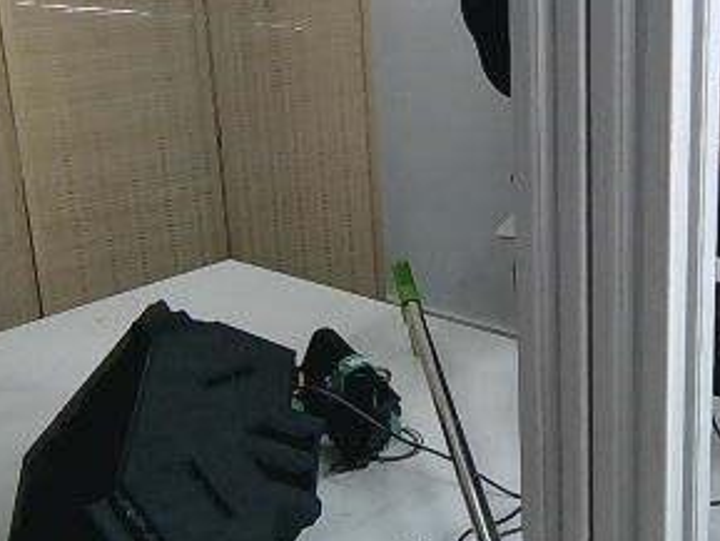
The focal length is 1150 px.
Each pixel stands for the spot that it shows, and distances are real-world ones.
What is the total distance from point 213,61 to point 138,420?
5.273 ft

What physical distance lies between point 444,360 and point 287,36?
4.225 feet

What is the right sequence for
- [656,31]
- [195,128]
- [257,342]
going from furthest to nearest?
[195,128] > [257,342] > [656,31]

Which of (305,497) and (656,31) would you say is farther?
(305,497)

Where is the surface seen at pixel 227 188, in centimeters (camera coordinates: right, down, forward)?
(-27.1, -17.3, 246.8)

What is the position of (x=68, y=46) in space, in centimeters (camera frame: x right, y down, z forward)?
(-52.9, -41.4, 220.8)

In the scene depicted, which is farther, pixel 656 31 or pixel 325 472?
pixel 325 472

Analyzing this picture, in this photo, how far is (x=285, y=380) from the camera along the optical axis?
3.223ft

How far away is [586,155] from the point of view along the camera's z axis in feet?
1.160

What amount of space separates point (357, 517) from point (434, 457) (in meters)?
0.120

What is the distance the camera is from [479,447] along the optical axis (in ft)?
3.787

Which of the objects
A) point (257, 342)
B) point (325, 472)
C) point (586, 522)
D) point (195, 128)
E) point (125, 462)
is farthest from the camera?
point (195, 128)

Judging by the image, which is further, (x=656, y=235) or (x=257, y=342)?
(x=257, y=342)

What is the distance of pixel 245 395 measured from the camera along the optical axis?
0.947 meters

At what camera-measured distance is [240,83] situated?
243.0cm

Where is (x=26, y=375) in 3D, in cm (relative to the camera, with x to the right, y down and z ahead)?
(-38.0, 12.0, 141.0)

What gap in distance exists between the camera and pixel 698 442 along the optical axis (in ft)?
1.230

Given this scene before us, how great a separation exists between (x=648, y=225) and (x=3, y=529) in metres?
0.870

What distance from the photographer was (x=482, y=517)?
0.935 metres

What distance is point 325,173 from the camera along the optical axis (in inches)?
102.40

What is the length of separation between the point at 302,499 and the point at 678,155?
0.612 m

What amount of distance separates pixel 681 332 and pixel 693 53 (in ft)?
0.286

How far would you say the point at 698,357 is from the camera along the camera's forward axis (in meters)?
0.364
